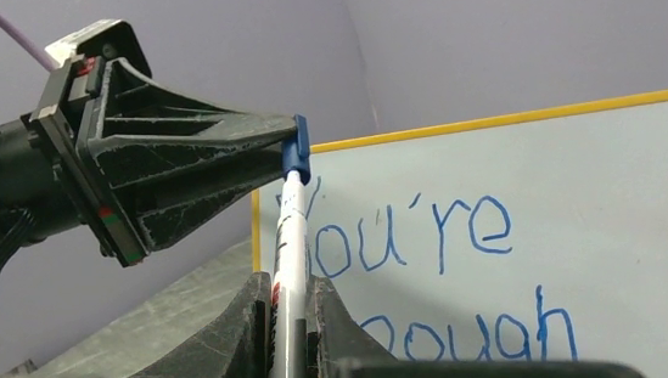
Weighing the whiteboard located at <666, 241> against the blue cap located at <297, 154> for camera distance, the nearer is the blue cap.
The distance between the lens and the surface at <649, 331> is 284 mm.
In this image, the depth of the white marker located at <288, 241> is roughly 164 mm.
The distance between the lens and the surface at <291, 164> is 210 mm.
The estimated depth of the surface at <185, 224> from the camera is 231 mm.
